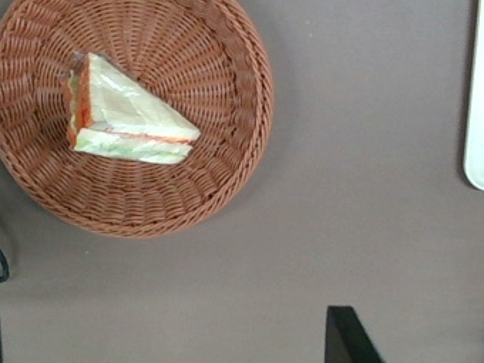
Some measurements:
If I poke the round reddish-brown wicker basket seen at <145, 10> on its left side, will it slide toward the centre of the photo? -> yes
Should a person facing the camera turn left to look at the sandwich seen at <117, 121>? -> no
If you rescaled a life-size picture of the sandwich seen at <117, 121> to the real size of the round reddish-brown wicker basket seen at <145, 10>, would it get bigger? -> yes
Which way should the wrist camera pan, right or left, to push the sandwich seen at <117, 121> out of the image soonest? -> right
